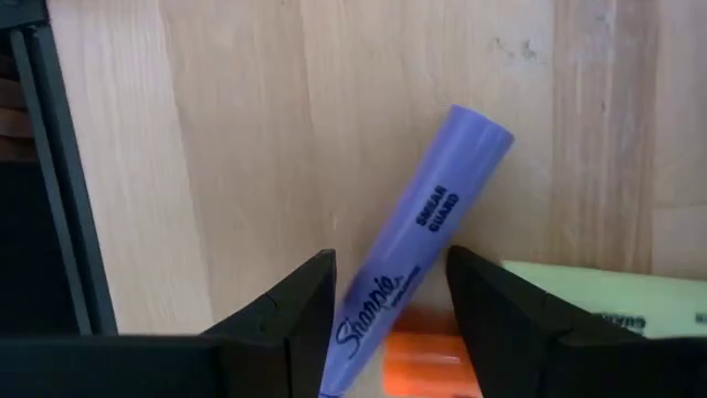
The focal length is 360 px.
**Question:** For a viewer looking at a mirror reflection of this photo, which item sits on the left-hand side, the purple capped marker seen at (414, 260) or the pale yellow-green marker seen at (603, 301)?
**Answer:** the pale yellow-green marker

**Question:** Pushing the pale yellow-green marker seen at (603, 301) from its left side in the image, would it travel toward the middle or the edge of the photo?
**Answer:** the edge

